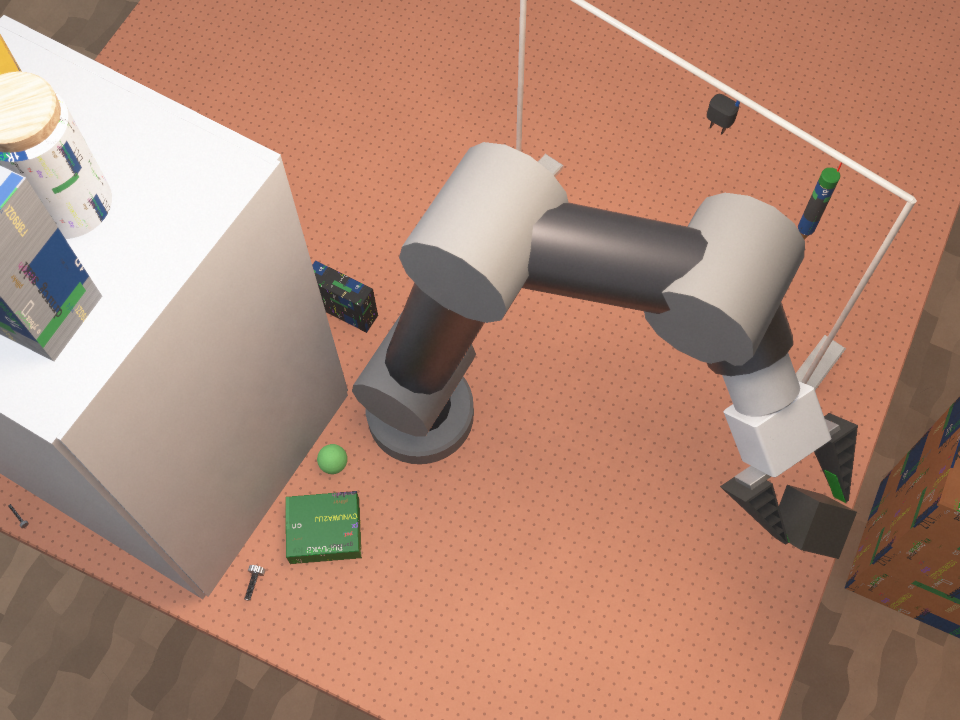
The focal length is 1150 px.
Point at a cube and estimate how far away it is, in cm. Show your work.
Pixel: (815, 521)
Edges: (780, 510), (847, 535)
Size in pixels = √((847 − 780)² + (535 − 510)²) = 72 px
Real size ≈ 6.2 cm
Distance from the camera = focal length × real size ÷ size in pixels = 1150 × 6.2 ÷ 72 = 99.0 cm
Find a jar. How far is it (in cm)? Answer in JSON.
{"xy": [51, 154], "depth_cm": 83.1}
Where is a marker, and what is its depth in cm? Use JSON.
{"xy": [818, 201], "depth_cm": 107.2}
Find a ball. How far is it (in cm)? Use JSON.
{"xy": [332, 459], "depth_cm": 132.5}
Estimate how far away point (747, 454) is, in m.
1.012
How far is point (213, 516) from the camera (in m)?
1.193
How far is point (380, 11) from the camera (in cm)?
164.8
